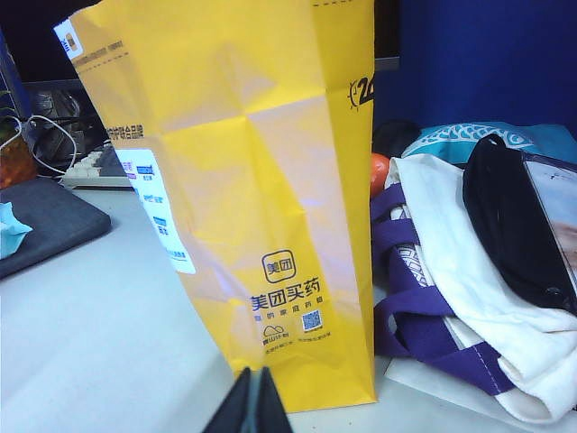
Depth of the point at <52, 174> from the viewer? 77.4 centimetres
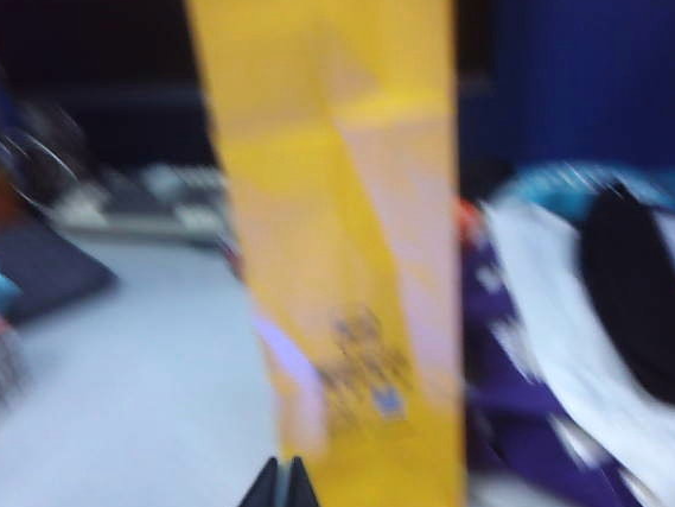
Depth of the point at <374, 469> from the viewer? 27.9 centimetres
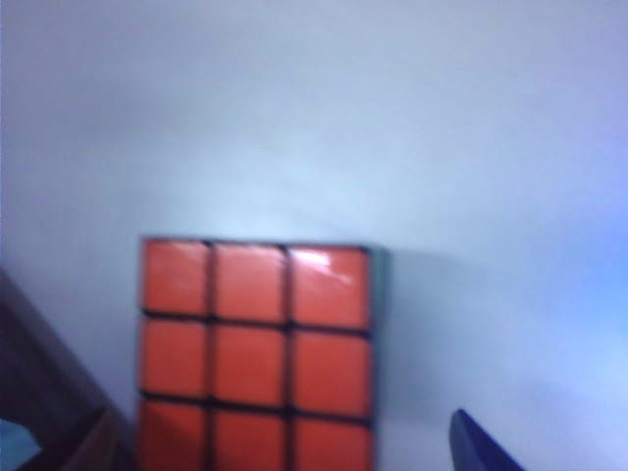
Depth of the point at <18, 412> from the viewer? 15.9 centimetres
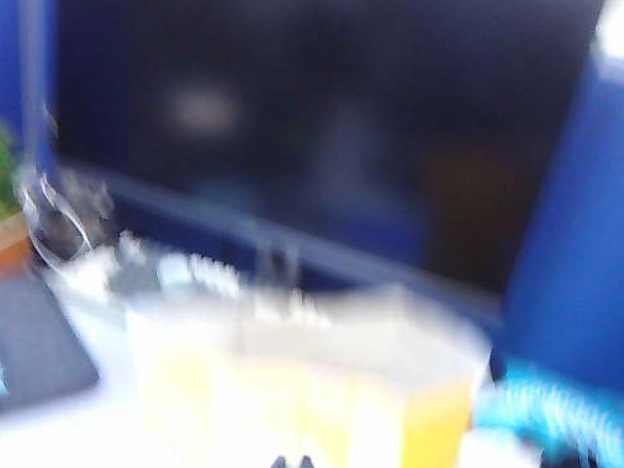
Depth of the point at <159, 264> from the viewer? 82.9 centimetres
